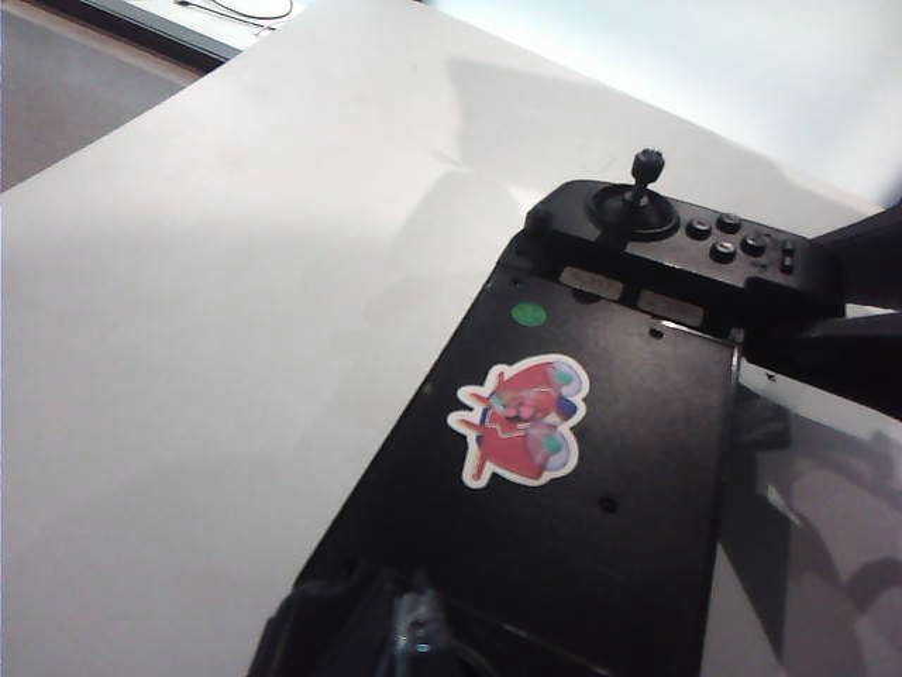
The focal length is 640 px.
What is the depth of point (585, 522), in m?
0.149
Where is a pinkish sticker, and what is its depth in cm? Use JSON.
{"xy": [522, 416], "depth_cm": 16.7}
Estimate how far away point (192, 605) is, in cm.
14.4
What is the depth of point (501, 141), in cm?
32.4
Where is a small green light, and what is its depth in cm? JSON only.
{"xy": [527, 313], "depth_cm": 19.7}
